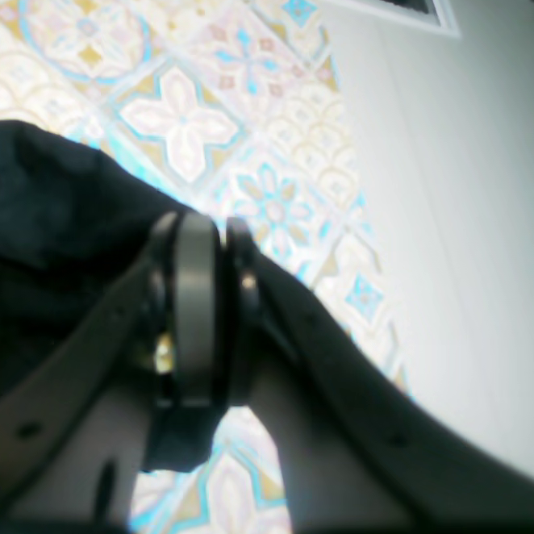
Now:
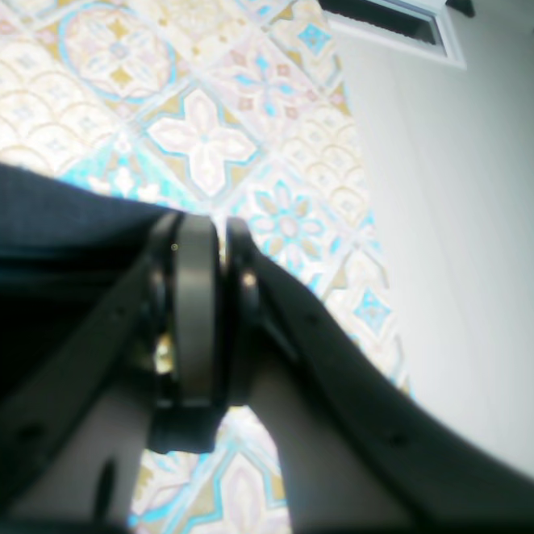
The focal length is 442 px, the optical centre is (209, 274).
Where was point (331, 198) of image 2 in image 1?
[319, 180]
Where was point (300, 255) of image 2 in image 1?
[287, 241]
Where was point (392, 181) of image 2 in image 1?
[383, 159]
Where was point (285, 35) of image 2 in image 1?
[269, 6]
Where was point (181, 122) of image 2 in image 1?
[156, 103]
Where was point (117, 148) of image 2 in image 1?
[88, 133]
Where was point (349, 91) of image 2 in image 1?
[337, 65]
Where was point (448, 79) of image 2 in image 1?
[442, 49]
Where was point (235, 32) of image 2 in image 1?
[214, 4]
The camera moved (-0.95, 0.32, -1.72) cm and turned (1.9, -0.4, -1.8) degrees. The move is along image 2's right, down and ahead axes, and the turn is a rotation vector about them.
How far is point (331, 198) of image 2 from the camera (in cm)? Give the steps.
Same point in image 1: (319, 180)
Lens distortion: small
Corrected for the turn = (319, 180) rotated by (-1.9, 0.4, 1.8) degrees = (324, 199)
Shift in x = 324 - 331 = -7 px, too small to triangulate
Depth by eye: about 35.7 cm
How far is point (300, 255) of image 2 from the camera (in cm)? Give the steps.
Same point in image 1: (287, 241)
Lens distortion: small
Corrected for the turn = (287, 241) rotated by (-1.9, 0.4, 1.8) degrees = (291, 258)
Shift in x = 291 - 300 = -9 px, too small to triangulate
Depth by eye: about 32.5 cm
